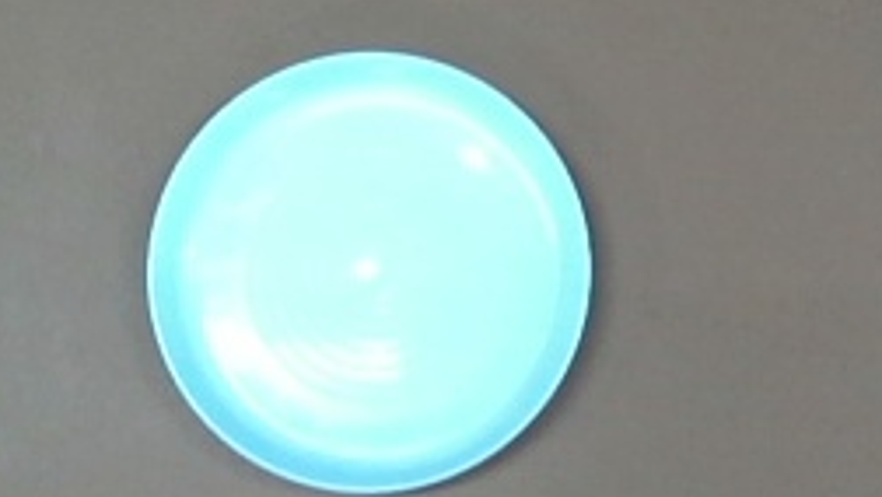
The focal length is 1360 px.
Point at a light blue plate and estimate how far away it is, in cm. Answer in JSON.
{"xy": [369, 257], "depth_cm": 58.2}
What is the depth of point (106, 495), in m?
0.58
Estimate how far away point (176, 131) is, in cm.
58.8
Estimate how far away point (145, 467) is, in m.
0.58
